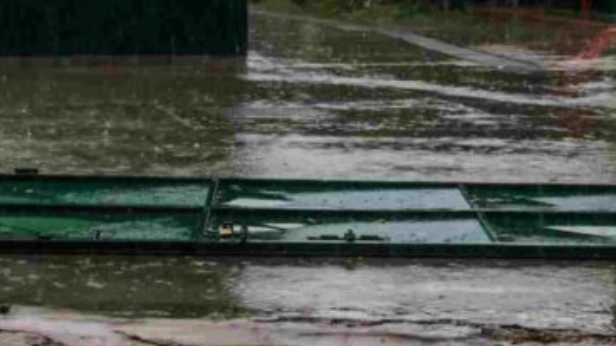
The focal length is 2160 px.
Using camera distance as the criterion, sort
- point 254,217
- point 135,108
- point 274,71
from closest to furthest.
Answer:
point 254,217, point 135,108, point 274,71

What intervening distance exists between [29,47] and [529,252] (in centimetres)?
1285

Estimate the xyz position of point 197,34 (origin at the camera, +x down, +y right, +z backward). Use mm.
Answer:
(-1371, -1097, -21384)

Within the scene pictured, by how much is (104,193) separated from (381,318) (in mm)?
3574

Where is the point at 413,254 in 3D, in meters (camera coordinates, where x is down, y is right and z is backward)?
(0.34, 0.45, -9.13)

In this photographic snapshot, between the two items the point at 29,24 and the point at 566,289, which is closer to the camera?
the point at 566,289

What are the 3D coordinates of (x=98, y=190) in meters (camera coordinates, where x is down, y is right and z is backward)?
(0.09, -1.09, -11.25)

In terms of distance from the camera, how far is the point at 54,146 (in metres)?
13.5

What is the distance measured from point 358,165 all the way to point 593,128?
110 inches

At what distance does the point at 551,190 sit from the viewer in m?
11.3

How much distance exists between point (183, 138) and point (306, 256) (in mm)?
5020

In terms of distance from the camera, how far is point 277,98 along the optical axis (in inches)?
675

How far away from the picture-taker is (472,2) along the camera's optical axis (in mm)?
32630

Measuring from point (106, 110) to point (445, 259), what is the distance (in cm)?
744

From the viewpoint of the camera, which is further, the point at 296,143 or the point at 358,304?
the point at 296,143

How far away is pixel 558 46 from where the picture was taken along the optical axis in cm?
2352

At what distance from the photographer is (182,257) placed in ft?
29.9

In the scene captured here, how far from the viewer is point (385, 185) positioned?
11.4 meters

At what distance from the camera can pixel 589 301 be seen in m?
8.20

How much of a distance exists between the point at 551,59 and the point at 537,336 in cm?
1422

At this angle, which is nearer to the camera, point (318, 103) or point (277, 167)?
point (277, 167)

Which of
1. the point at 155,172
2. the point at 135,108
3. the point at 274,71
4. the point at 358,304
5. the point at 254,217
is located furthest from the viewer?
the point at 274,71

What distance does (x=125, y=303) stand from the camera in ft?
26.7
